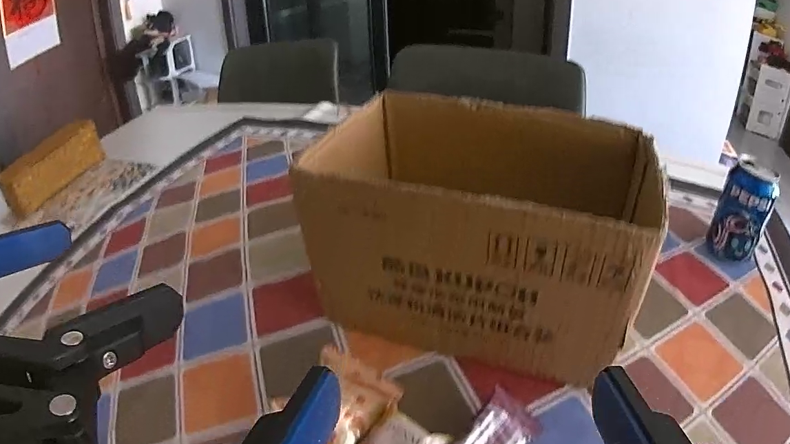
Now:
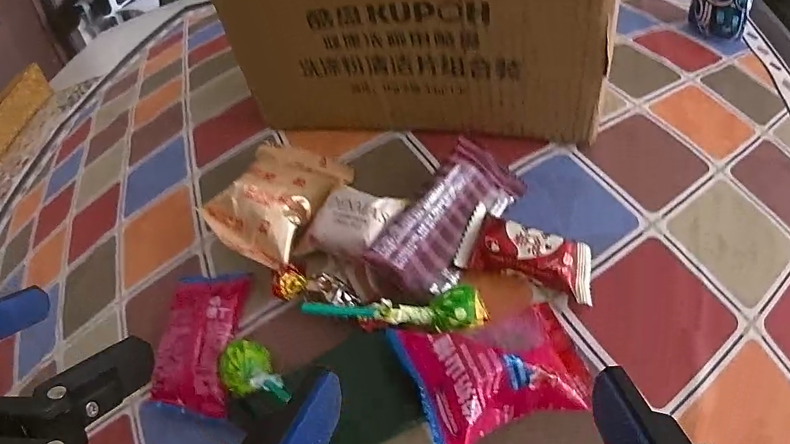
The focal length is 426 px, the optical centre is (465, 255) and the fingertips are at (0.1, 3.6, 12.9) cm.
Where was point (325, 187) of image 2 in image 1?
[380, 405]
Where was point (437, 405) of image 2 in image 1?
out of view
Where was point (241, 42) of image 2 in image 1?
[315, 250]
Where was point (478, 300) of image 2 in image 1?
out of view
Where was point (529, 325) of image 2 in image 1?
out of view
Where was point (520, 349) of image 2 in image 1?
out of view
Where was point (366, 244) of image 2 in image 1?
out of view
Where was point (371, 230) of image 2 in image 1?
out of view
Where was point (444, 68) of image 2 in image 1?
[491, 326]
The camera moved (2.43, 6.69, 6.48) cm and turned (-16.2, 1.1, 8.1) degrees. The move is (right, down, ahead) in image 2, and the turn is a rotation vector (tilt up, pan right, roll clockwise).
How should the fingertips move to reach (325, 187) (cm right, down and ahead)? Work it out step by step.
In image 1: (380, 405)
Lens distortion: too large to triangulate
Depth by eye ~ 22.5 cm
Right of the camera ~ -7.8 cm
Down from the camera ~ -3.8 cm
From the fingertips = (right, down, depth) - fingertips = (-7.8, -3.8, 22.5) - (0.1, 3.6, 12.9) = (-7.9, -7.4, 9.6) cm
Between the fingers? no
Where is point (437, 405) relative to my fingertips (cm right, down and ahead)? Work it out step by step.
In image 1: out of view, so can't triangulate
Depth by eye ~ 14.1 cm
Right of the camera ~ -1.0 cm
Down from the camera ~ 5.2 cm
From the fingertips = (right, down, depth) - fingertips = (-1.0, 5.2, 14.1) - (0.1, 3.6, 12.9) = (-1.1, 1.6, 1.2) cm
Between the fingers? maybe
